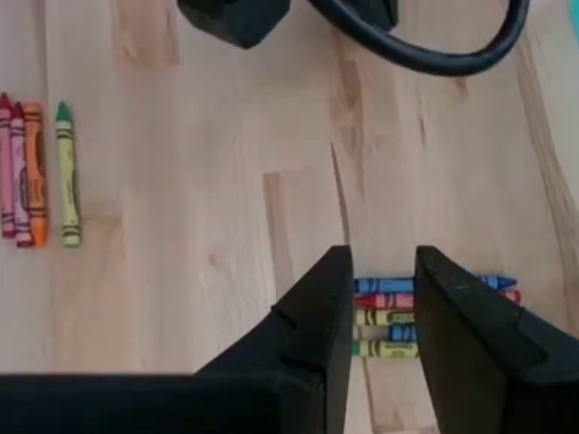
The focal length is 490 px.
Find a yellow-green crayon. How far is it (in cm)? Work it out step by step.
Pixel: (65, 121)
Opposite edges: (64, 103), (72, 246)
Size in the image = sqrt((72 - 64)**2 + (246 - 103)**2) = 143 px
Physical size ~ 9.0 cm
Distance from the camera = focal length * physical size / size in the image = 490 * 9.0 / 143 = 30.8 cm
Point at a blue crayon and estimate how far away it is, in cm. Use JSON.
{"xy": [373, 285], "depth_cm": 27.6}
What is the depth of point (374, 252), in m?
0.285
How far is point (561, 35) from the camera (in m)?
0.304
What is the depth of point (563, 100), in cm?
29.7
